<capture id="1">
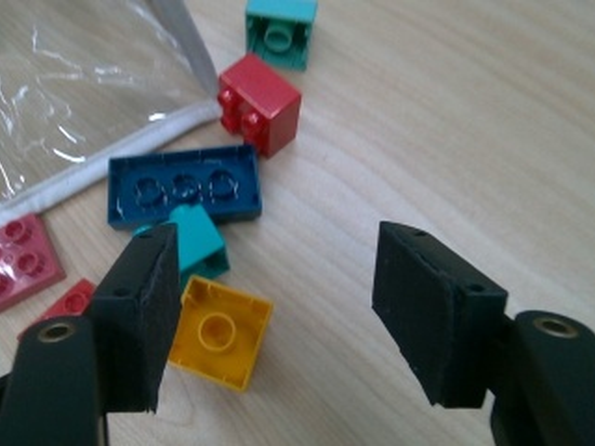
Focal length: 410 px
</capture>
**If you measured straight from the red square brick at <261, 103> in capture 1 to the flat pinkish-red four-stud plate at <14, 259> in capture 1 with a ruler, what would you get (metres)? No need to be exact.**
0.12 meters.

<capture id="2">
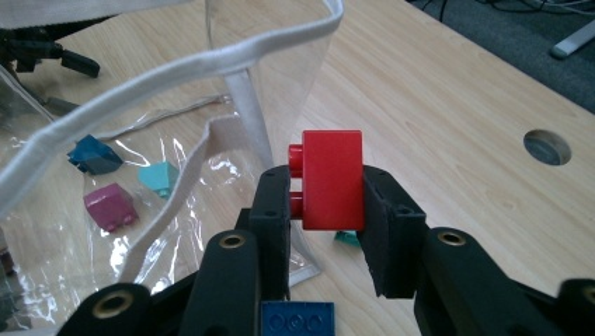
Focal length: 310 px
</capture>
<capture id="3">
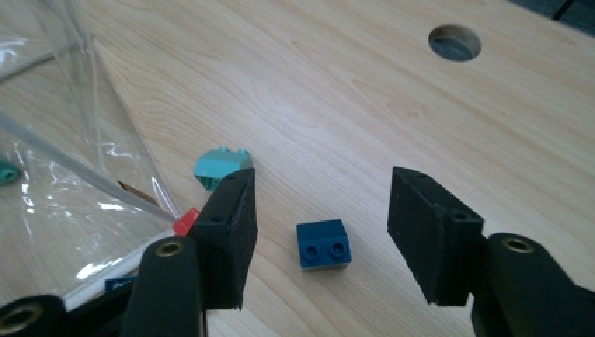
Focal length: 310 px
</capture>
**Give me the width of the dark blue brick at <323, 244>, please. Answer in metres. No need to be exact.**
0.03 meters.

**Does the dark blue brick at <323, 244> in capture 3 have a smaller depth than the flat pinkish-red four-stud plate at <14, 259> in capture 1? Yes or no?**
No.

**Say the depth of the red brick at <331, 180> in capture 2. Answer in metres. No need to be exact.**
0.10 meters.

